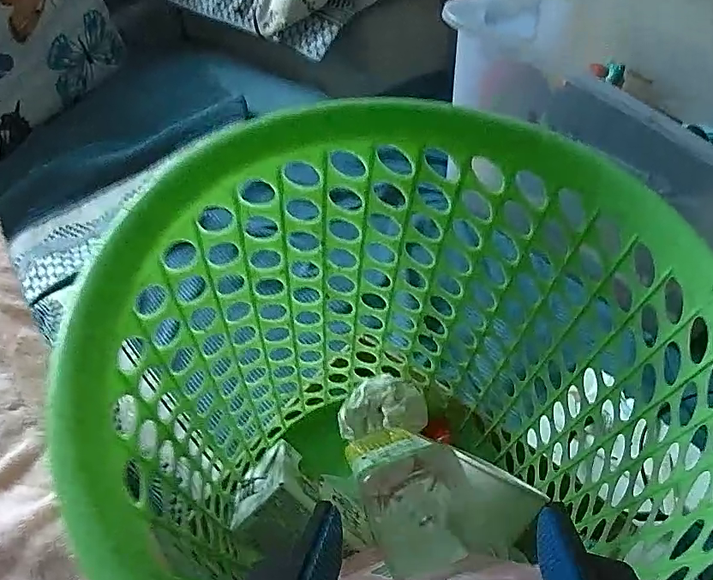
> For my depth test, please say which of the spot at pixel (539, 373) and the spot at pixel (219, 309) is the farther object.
The spot at pixel (539, 373)
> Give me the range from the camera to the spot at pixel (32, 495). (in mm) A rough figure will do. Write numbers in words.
One hundred twenty-six millimetres
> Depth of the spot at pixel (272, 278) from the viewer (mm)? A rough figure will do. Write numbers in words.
Two hundred sixty-two millimetres
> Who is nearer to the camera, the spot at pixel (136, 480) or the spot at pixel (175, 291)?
The spot at pixel (136, 480)
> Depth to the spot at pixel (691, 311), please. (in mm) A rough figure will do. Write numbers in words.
Two hundred six millimetres
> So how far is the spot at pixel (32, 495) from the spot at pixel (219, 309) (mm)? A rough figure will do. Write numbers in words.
One hundred twenty-seven millimetres
